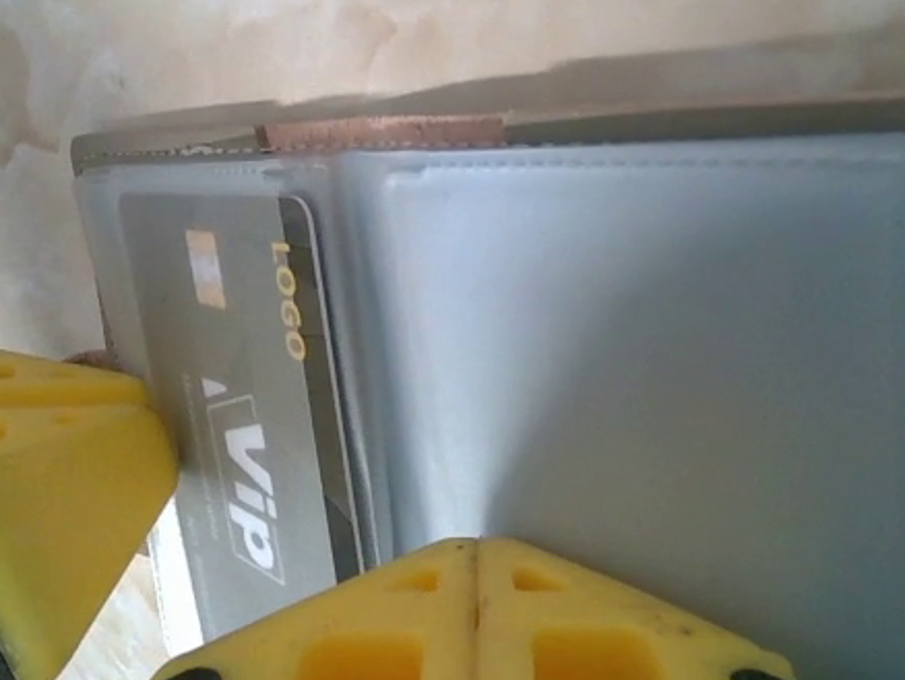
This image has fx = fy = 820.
Which way would a fan aimed from the pale blue pocket at x=662, y=368 at the grey card at x=238, y=410 push the air, right or left as seen by the camera?
=> left
Towing the grey card at x=238, y=410 and the pale blue pocket at x=662, y=368 away from the lens together, is the grey card at x=238, y=410 the trailing one?
=> no
Which direction, as seen by the camera, would carry the grey card at x=238, y=410 toward the pale blue pocket at x=662, y=368 rather than away from it: right or left?
=> right
